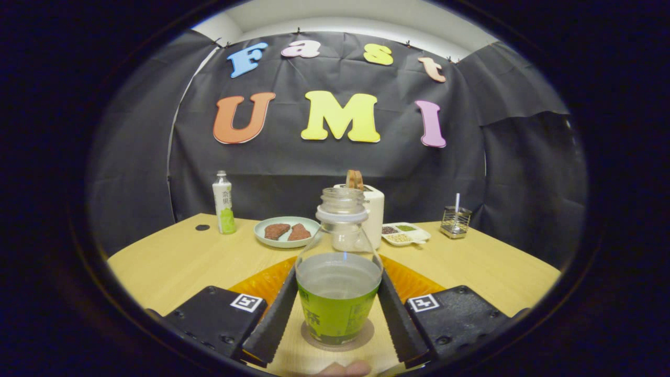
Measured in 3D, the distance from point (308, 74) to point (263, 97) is 26.0 centimeters.
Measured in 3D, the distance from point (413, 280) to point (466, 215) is 50.3 centimeters.
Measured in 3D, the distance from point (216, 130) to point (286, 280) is 82.3 centimeters.
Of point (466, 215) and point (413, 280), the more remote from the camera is point (466, 215).
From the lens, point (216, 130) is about 57.5 centimeters away.
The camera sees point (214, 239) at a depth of 37.4 centimeters.
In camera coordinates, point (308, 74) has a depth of 62.7 centimeters.
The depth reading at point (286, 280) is 10.1 centimeters.
